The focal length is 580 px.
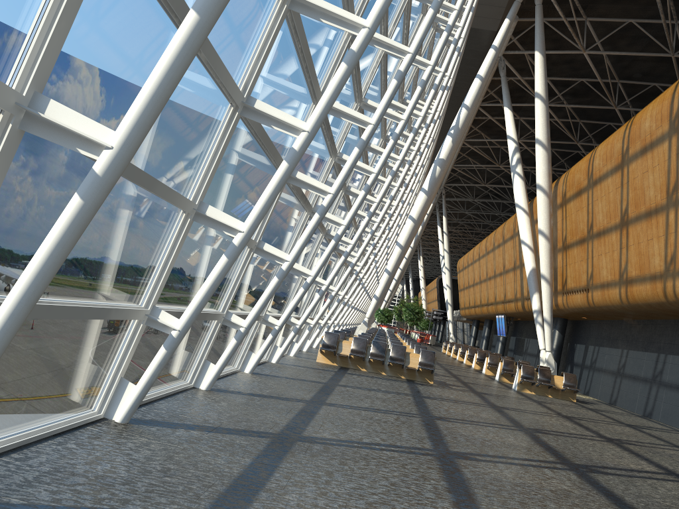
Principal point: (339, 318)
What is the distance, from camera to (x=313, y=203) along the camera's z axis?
36.1ft

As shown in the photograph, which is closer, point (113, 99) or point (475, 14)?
point (113, 99)

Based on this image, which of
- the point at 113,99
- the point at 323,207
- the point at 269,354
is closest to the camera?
the point at 113,99

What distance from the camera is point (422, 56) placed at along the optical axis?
53.3ft

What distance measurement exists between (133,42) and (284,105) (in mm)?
3509

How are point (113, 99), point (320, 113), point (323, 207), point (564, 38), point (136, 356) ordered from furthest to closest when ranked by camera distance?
point (564, 38) → point (323, 207) → point (136, 356) → point (320, 113) → point (113, 99)

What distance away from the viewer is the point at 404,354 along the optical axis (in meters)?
16.0

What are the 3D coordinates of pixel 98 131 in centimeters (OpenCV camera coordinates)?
(-121, -94, 294)

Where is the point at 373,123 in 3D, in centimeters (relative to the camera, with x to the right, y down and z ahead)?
(48, -272, 818)

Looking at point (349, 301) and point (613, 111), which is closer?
point (349, 301)

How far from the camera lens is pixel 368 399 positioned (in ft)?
34.5

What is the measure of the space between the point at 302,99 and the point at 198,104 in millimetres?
3011

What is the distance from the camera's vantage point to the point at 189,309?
560 cm

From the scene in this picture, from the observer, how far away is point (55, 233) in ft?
9.49

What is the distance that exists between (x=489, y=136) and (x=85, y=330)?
45.3 m

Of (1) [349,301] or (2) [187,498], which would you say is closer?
(2) [187,498]

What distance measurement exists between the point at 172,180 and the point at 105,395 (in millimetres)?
2221

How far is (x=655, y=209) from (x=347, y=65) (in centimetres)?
1178

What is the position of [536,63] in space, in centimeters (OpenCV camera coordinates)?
(717, -924, 2125)

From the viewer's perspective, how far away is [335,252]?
17.4 m

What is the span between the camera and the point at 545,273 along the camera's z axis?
2261 cm

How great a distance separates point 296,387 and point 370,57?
6.01 meters

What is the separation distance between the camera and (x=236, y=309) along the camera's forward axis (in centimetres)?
919
